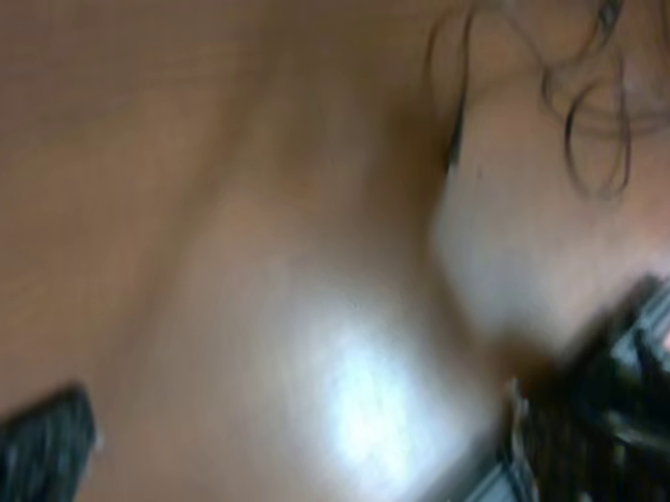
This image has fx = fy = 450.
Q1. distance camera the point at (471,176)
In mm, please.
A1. Looks like 370 mm.

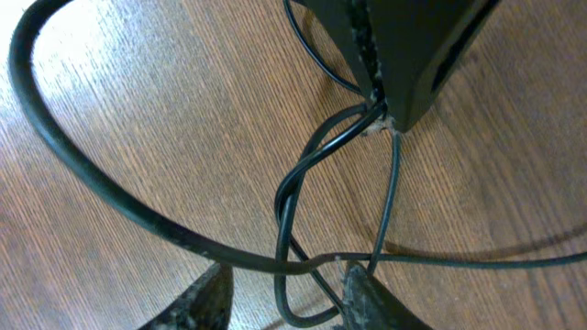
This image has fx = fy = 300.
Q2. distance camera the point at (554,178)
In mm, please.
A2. Looks like 163 mm.

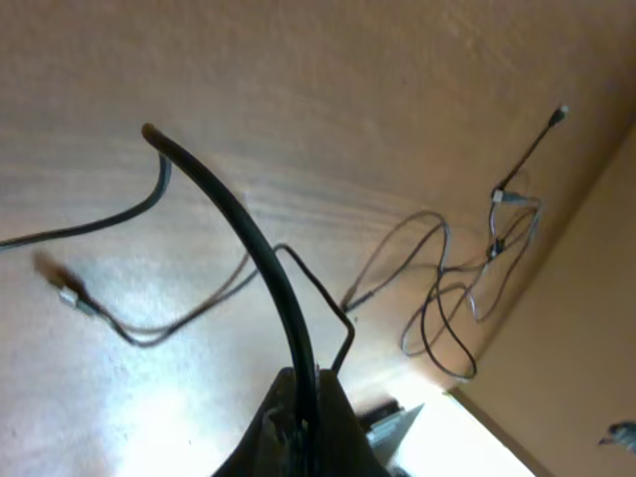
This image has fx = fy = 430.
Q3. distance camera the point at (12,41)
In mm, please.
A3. Looks like 159 mm.

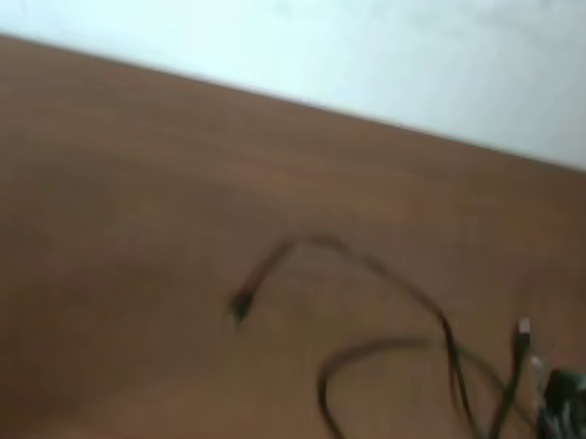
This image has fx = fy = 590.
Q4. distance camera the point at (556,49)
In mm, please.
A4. Looks like 548 mm.

